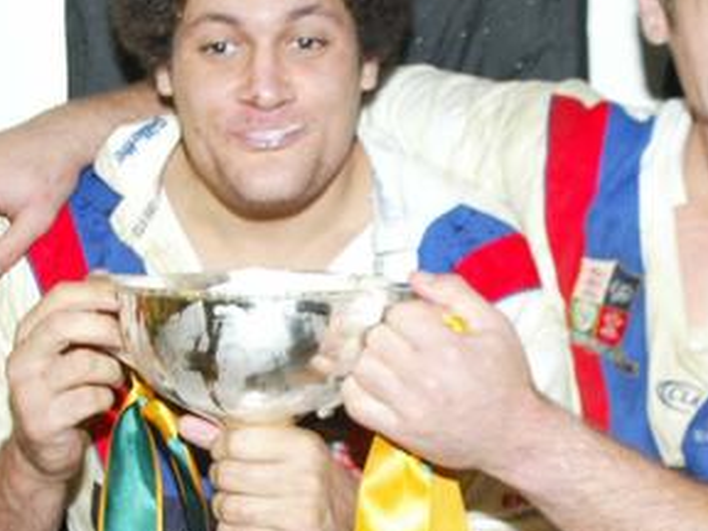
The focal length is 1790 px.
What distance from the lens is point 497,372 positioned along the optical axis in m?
2.03

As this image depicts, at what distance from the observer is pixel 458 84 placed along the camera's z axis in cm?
283

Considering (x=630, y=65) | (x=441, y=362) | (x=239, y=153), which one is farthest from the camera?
(x=630, y=65)

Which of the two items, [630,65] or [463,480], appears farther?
[630,65]

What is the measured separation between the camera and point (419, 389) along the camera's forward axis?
200 centimetres

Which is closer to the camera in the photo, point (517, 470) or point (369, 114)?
point (517, 470)

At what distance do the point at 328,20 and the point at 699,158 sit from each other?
1.90 feet

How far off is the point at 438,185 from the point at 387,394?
22.7 inches

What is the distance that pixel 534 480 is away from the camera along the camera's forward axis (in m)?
2.08

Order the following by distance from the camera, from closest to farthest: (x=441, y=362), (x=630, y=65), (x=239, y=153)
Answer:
(x=441, y=362)
(x=239, y=153)
(x=630, y=65)

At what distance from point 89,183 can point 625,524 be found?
96cm

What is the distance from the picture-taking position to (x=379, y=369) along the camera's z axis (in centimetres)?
200

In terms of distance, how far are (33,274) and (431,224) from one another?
1.84ft

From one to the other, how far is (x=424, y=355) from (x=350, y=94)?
21.8 inches

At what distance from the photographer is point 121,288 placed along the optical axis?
2094mm

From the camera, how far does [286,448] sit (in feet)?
6.74

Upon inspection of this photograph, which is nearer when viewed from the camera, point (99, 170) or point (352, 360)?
point (352, 360)

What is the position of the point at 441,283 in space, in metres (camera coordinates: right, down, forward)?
(0.10, 0.02, 2.03)

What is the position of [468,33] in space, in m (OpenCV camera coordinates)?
(0.20, -0.40, 3.12)

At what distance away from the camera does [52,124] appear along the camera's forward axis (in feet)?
8.65

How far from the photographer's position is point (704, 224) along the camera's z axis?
254 centimetres

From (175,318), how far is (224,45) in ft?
1.80

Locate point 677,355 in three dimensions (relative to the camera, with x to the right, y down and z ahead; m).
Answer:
(0.45, 0.12, 2.48)
